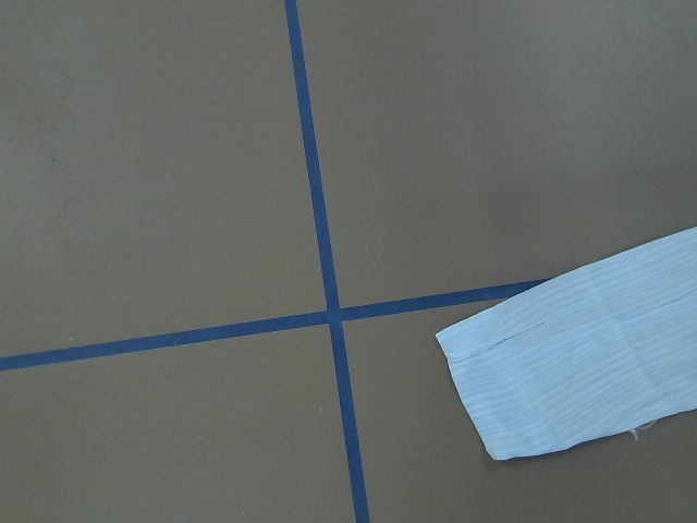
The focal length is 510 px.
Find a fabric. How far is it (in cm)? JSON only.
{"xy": [586, 356], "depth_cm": 37.7}
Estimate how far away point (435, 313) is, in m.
0.385
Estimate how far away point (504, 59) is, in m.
0.421
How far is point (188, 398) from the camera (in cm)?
37.5
